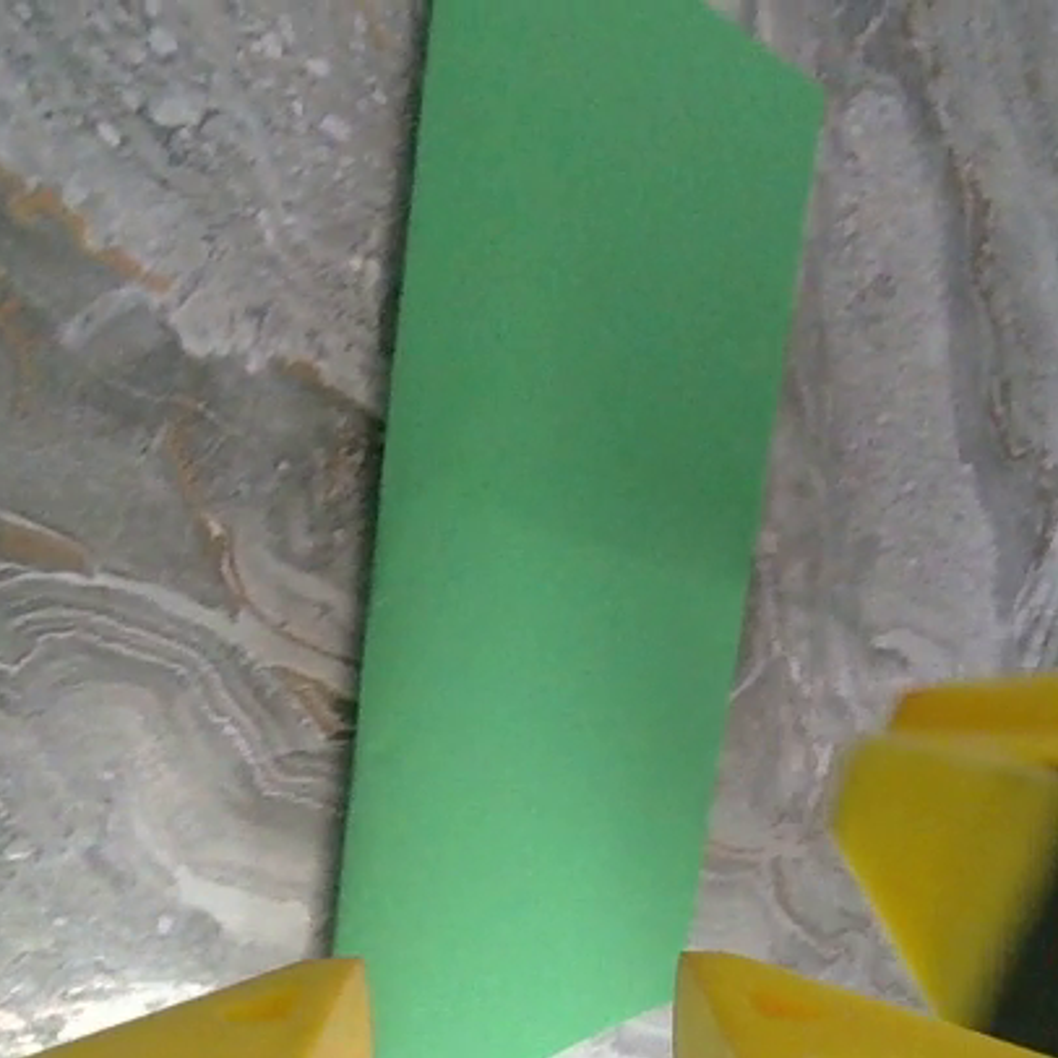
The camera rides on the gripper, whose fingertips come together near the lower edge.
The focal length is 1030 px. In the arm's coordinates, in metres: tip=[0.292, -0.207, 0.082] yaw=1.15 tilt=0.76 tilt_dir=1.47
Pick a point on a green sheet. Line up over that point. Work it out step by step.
Green sheet: at (613, 162)
Spot straight below the gripper: (190, 798)
Offset right in the image ≈ 0.079 m
Offset up in the image ≈ 0.092 m
Image right, in the arm's axes = (cos(yaw), sin(yaw)) = (cos(1.15), sin(1.15)) = (0.408, 0.913)
Image up, in the arm's axes = (-sin(yaw), cos(yaw)) = (-0.913, 0.408)
Move = offset right × image right + offset up × image up = 0.079 × (0.408, 0.913) + 0.092 × (-0.913, 0.408) = (-0.052, 0.110) m
Target = tip + move = (0.292, -0.207) + (-0.052, 0.110) = (0.240, -0.097) m
Distance to move = √((-0.052)² + 0.110²) = 0.122 m
Lined up to begin with (within 0.02 m)? 0.122 ≥ 0.02, so no
